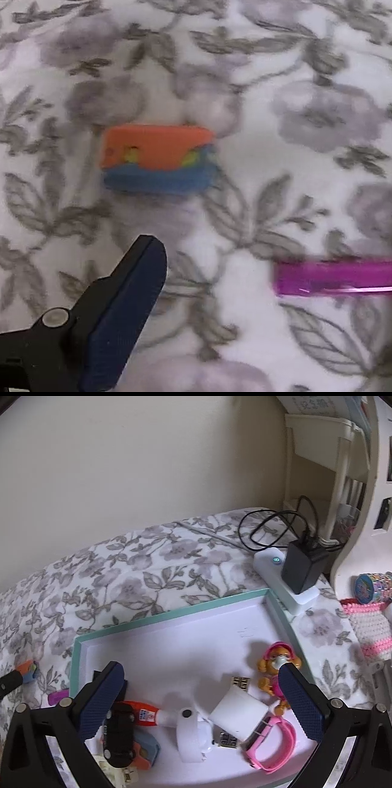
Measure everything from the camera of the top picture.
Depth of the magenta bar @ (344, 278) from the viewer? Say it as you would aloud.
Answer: nineteen centimetres
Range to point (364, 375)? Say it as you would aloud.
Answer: eighteen centimetres
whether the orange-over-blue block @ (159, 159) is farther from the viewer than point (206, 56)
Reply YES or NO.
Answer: NO
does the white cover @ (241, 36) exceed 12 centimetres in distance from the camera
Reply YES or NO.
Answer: YES
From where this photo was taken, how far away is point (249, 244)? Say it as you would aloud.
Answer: twenty-two centimetres
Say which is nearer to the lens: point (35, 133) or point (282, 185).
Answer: point (282, 185)
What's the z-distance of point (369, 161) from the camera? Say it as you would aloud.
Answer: twenty-two centimetres
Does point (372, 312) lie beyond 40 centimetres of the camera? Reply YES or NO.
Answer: NO
